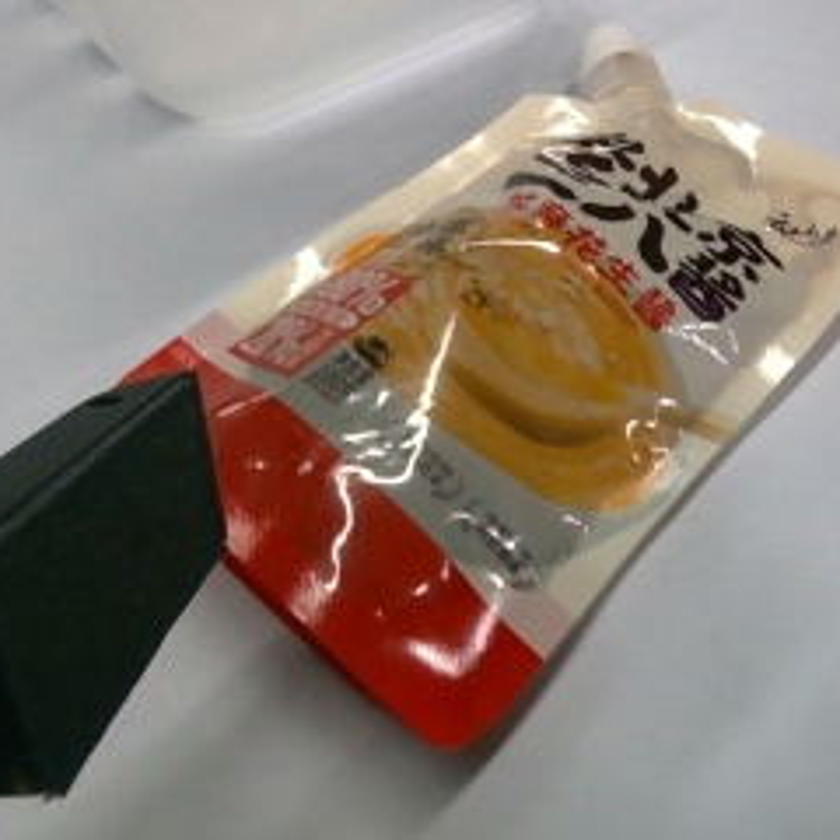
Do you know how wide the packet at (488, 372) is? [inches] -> Close to 3.6 inches.
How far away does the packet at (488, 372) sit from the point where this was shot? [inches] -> Estimated at 5.3 inches.
